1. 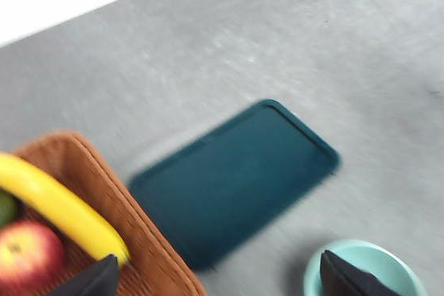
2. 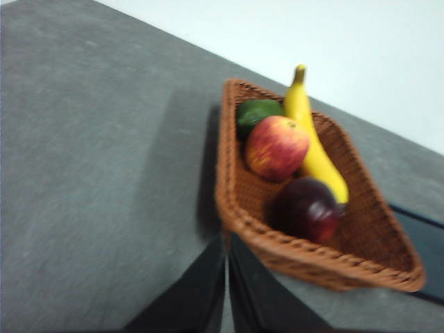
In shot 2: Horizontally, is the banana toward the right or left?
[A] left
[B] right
B
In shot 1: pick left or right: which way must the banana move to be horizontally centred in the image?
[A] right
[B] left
A
